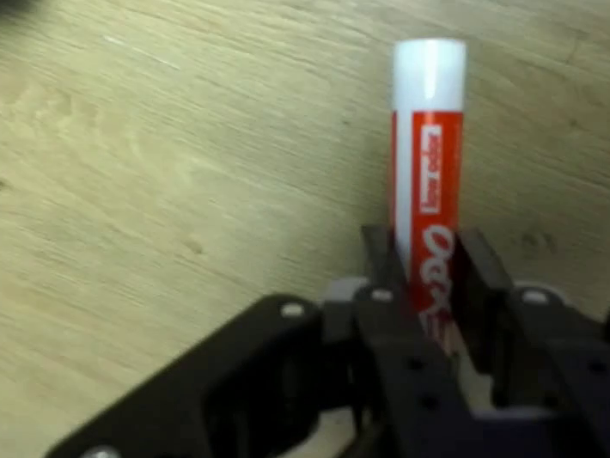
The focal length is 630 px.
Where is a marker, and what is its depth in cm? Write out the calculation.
Pixel: (430, 59)
Edges: (390, 194), (458, 196)
Apparent size = √((458 − 390)² + (196 − 194)²) = 68 px
True size ≈ 1.7 cm
Distance = focal length × true size ÷ apparent size = 630 × 1.7 ÷ 68 = 15.8 cm
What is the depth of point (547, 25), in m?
0.282
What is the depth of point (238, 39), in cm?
31.0
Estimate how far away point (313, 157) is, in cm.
32.4
